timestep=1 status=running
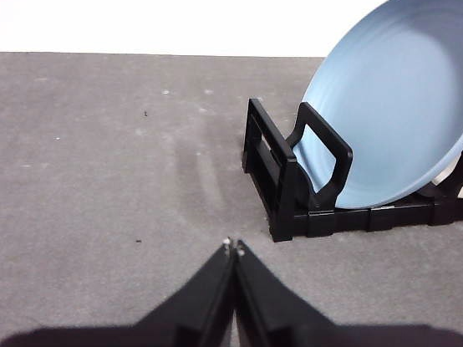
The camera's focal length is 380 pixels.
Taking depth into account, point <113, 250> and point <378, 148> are 9 in apart.
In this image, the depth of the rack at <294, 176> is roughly 11 in.
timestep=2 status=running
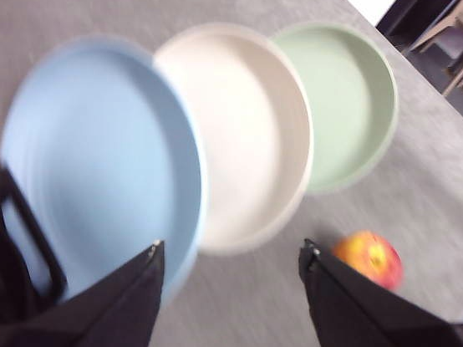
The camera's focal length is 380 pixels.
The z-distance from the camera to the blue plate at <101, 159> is 12 in.
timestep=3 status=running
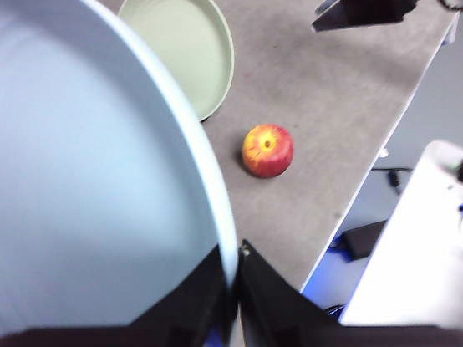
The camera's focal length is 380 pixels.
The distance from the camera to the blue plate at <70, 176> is 7 in.
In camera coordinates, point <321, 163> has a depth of 22 in.
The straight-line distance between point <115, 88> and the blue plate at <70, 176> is 2 in.
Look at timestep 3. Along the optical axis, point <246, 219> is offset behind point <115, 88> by 14 in.
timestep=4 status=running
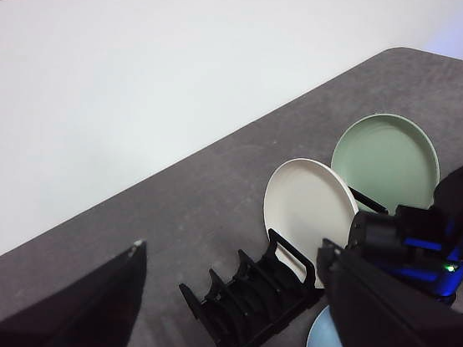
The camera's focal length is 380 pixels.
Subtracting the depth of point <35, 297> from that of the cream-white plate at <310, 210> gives -5 in.
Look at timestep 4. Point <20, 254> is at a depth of 33 in.
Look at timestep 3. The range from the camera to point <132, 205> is 6 in.
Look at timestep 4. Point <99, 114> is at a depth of 32 in.
